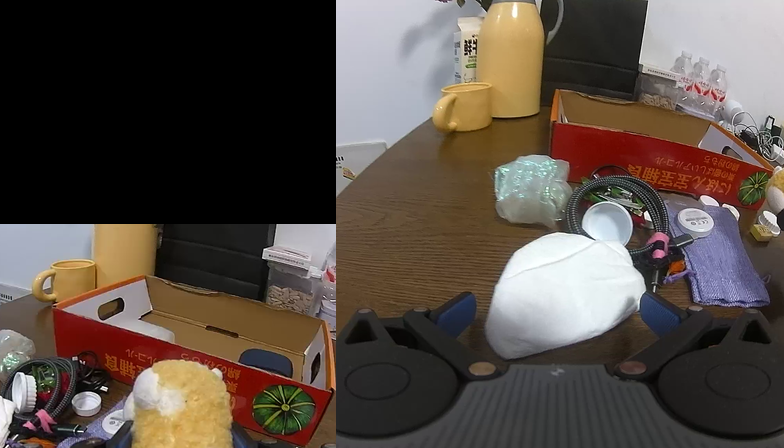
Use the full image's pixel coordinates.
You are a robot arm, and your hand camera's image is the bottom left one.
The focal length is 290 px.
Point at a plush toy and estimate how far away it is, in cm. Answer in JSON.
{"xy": [182, 432], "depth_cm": 10.1}
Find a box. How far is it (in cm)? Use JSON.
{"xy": [283, 390], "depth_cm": 24.9}
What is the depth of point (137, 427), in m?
0.112
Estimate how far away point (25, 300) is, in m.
0.558
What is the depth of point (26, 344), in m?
0.291
